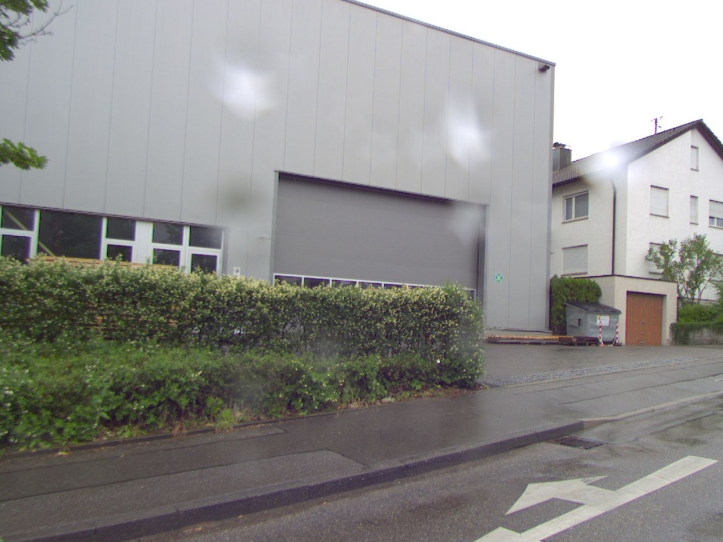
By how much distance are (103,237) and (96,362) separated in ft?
36.3

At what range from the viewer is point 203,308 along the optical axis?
7.40 metres

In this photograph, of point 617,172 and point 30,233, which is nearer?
point 30,233

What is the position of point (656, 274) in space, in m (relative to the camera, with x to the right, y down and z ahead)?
(14.26, 0.18, 26.63)

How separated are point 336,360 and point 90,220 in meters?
10.7

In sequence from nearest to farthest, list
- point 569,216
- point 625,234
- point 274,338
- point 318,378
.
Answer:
point 318,378 < point 274,338 < point 625,234 < point 569,216

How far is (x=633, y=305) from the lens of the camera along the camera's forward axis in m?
22.7

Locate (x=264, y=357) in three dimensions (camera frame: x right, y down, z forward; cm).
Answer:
(-117, 100, 679)

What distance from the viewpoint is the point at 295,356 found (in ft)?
23.7

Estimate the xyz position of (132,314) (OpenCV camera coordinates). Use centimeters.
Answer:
(-290, 54, 717)

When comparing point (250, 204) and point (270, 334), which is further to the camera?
point (250, 204)

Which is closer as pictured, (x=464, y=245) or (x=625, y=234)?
(x=464, y=245)

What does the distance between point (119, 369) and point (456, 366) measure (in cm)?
492

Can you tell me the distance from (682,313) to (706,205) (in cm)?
782

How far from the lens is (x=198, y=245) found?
659 inches

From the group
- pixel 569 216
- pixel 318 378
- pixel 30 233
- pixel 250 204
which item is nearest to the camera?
pixel 318 378

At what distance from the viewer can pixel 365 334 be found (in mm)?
8243

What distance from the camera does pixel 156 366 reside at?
5.96 metres

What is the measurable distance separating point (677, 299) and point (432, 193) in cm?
1212

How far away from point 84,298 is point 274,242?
1060 cm

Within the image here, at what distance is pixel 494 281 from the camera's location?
20805mm

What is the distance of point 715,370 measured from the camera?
39.7 feet

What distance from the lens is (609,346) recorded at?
59.8 feet
